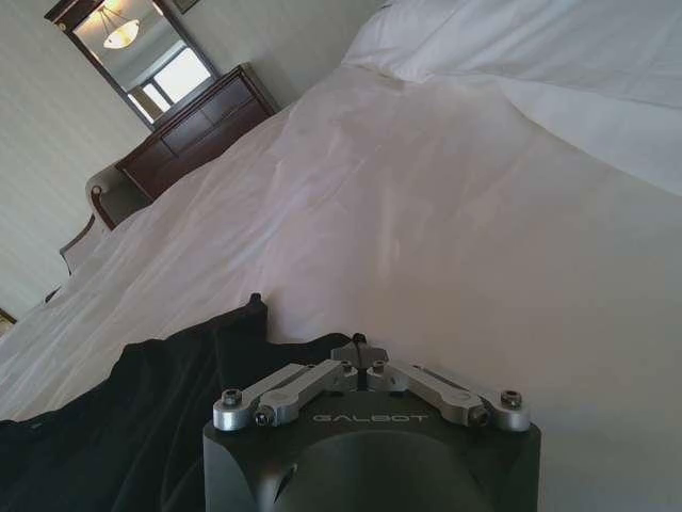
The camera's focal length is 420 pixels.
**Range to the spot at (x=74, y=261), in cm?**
346.0 cm

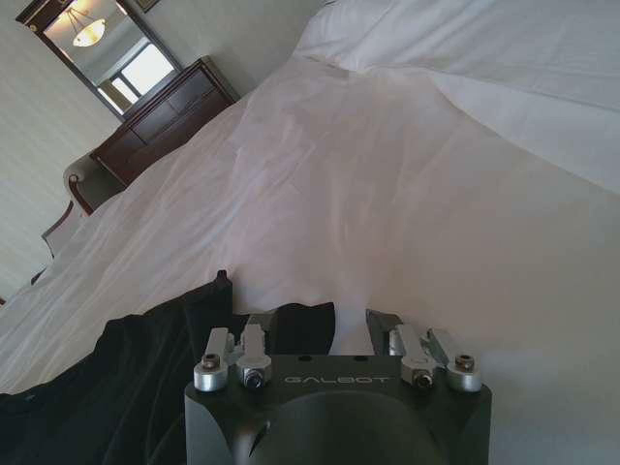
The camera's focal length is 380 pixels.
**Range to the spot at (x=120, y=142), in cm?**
280.6 cm

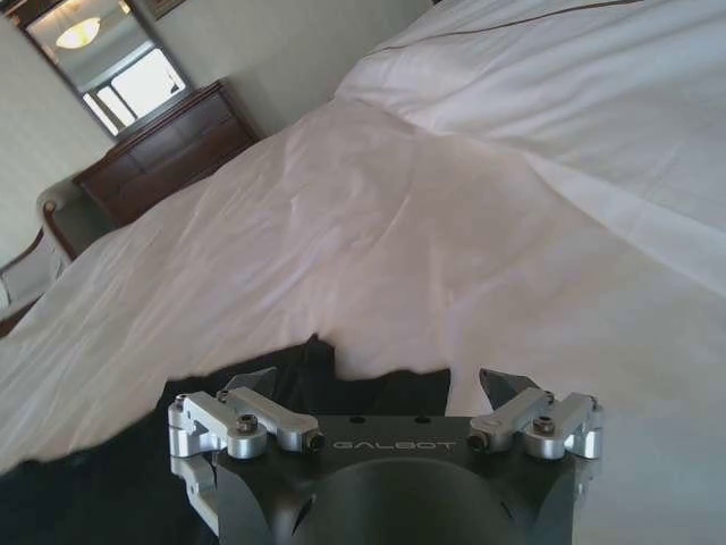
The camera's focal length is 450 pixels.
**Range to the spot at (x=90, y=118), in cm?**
297.3 cm

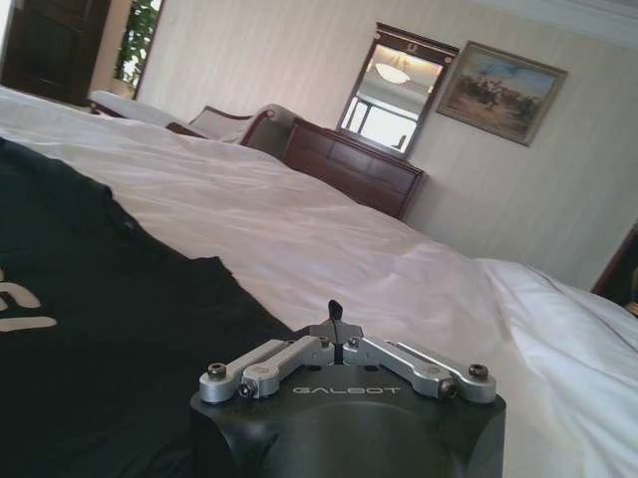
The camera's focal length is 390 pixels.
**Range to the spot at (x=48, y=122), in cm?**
72.2 cm

